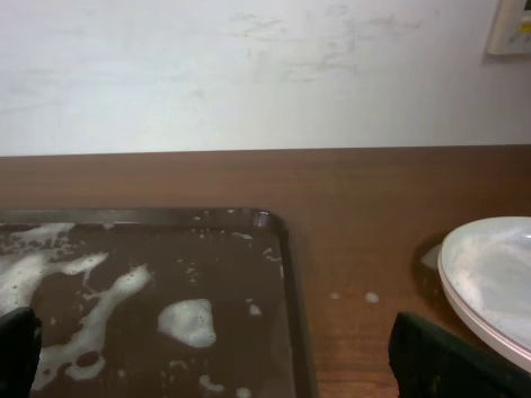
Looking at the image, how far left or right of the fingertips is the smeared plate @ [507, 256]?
Right: 27.3 centimetres
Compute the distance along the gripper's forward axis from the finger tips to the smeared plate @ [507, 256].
21.3 centimetres
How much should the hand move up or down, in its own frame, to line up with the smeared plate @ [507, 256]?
Down: 12.2 centimetres
